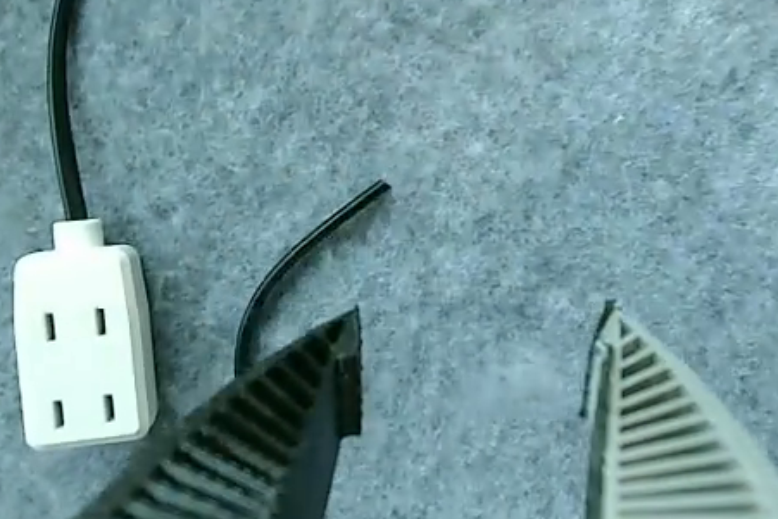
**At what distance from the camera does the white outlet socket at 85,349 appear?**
193 millimeters

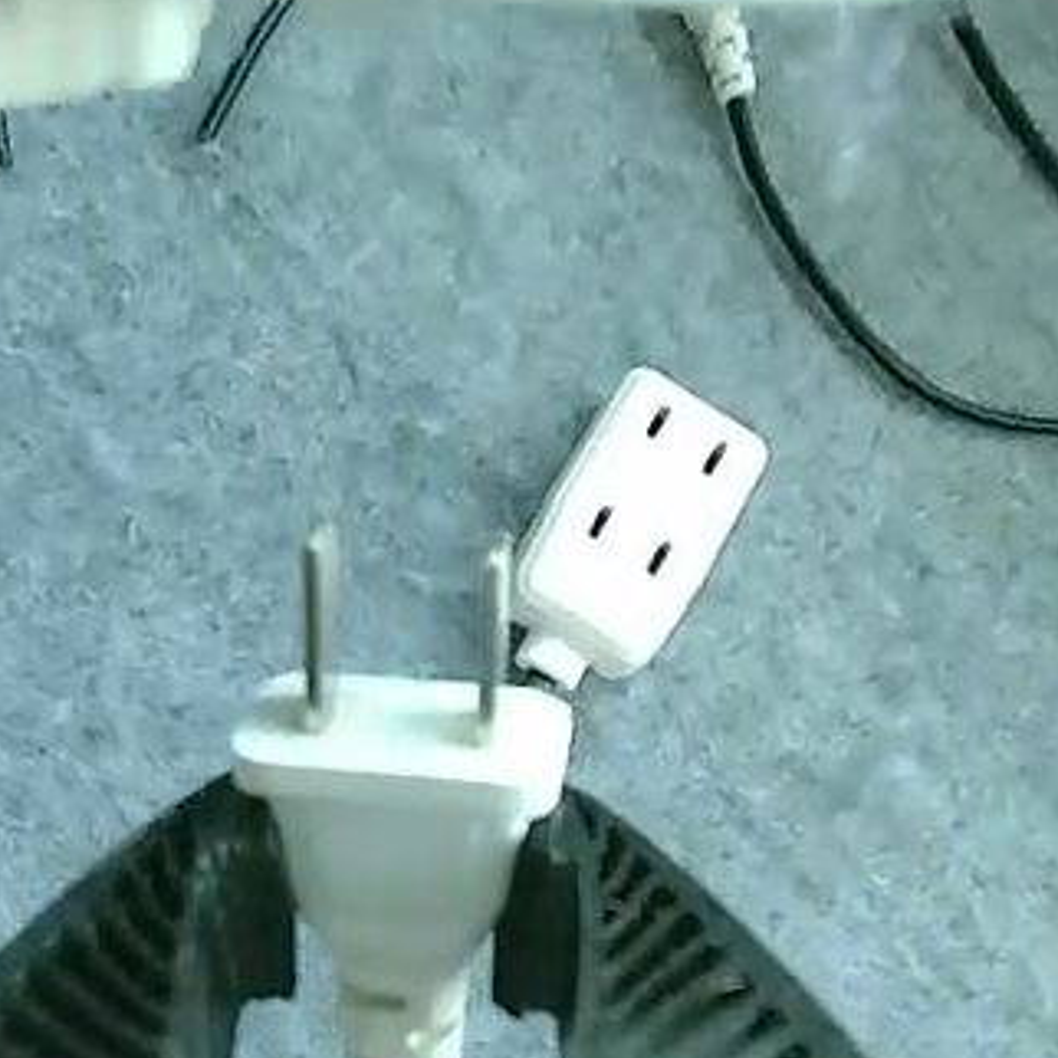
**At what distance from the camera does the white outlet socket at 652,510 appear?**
256 millimeters

